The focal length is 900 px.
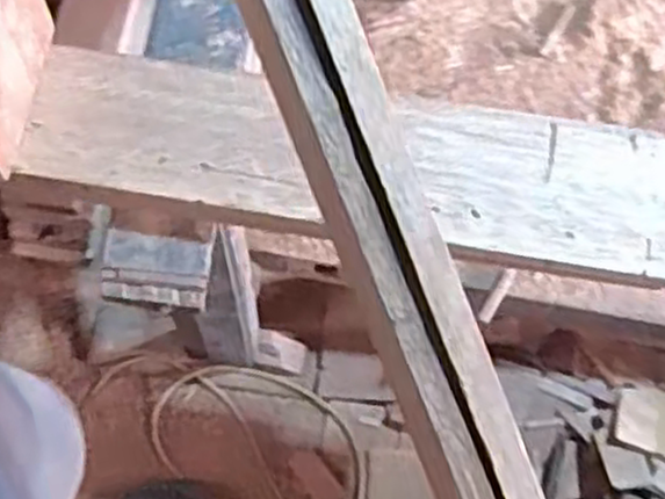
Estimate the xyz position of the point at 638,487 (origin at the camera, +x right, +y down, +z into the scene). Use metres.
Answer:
(0.394, 0.308, 1.184)

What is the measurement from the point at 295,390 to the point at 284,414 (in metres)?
0.04

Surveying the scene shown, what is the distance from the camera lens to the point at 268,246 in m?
1.10

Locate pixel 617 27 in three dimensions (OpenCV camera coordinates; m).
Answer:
(0.490, -0.383, 1.584)

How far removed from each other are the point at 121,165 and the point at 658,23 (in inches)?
49.17

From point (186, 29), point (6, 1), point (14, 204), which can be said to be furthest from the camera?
point (14, 204)

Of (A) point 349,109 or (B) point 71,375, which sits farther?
(B) point 71,375

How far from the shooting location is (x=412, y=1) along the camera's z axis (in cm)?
161.6

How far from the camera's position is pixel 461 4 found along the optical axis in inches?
63.87

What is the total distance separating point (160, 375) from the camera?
53.33 inches

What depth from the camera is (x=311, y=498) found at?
131.3 cm

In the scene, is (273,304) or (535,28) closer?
(273,304)

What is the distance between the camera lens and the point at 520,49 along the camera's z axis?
158.1cm

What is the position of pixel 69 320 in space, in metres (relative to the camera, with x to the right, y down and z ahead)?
(-0.416, 0.113, 1.393)

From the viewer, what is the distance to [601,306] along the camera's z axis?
1111 millimetres

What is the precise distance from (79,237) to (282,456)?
0.45 m

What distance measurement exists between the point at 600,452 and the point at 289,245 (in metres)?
0.51

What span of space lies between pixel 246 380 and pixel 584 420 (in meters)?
0.49

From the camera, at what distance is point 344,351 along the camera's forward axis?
1.37 m

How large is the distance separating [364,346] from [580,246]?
774 millimetres

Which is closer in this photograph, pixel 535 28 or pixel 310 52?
pixel 310 52

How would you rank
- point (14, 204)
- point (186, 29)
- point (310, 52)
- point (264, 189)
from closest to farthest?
point (310, 52), point (264, 189), point (186, 29), point (14, 204)

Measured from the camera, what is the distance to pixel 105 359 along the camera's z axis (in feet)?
4.47
